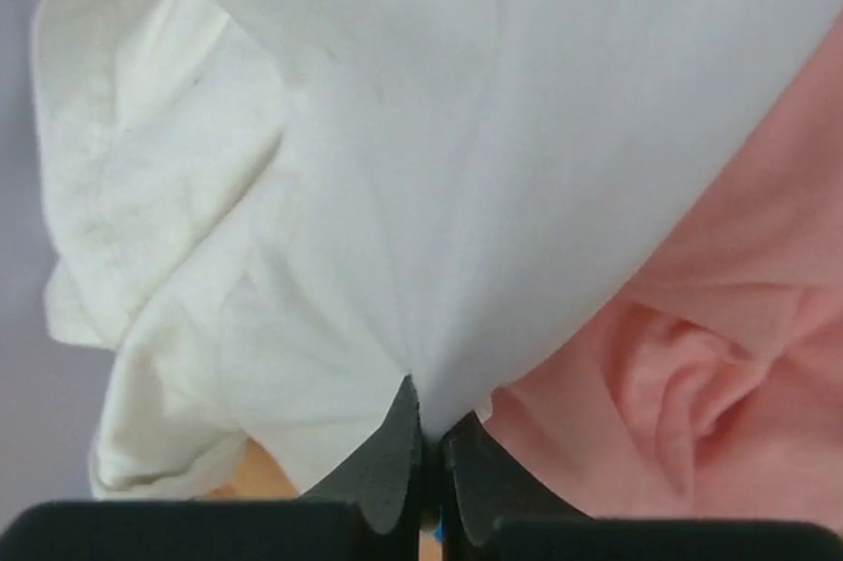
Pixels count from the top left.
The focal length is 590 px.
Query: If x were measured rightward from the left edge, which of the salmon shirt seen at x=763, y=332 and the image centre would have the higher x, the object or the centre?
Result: the object
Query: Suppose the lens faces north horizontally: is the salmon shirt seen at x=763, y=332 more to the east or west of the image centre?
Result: east
